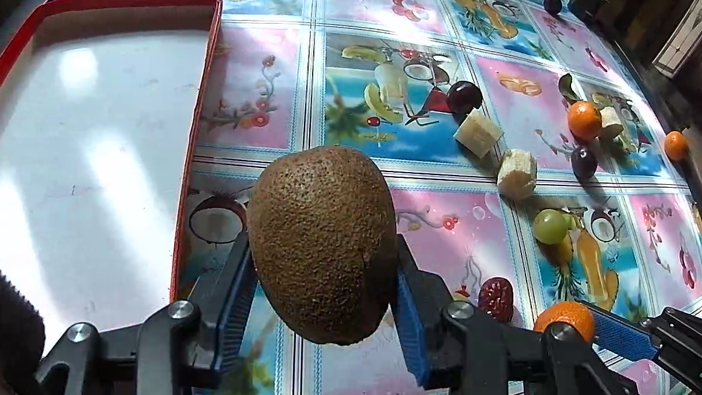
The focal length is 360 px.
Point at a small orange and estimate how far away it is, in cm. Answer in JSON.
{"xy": [573, 313], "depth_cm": 13.0}
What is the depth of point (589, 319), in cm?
12.6
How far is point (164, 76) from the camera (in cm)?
25.1
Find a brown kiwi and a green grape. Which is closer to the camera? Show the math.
Brown kiwi: pixel (319, 209), depth ≈ 9.6 cm
Green grape: pixel (550, 224), depth ≈ 19.7 cm
Compare the depths: 9.6 < 19.7
Answer: brown kiwi
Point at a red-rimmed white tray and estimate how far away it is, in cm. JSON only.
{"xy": [63, 172], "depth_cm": 19.2}
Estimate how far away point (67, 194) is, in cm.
18.4
